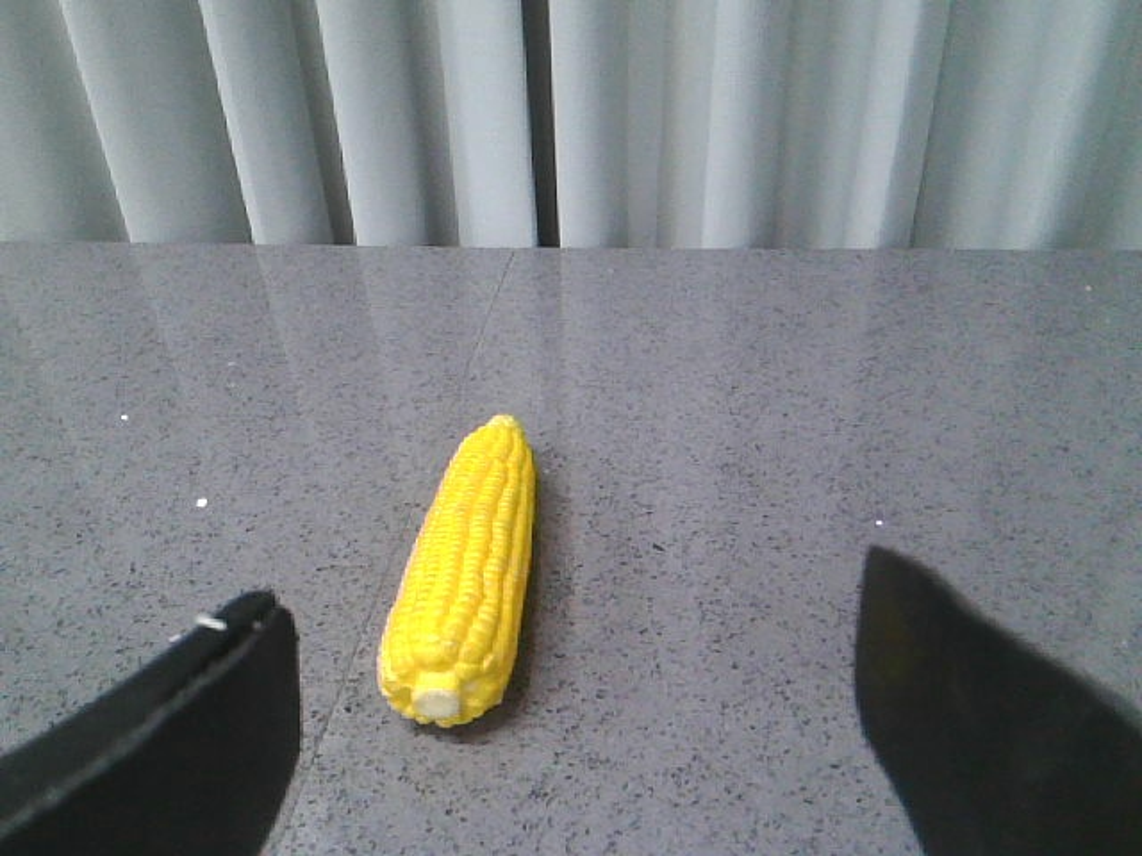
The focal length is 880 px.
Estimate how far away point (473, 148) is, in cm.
69.3
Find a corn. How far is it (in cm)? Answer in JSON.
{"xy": [450, 641], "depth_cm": 30.3}
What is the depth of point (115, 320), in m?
0.622
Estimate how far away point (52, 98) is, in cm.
70.9
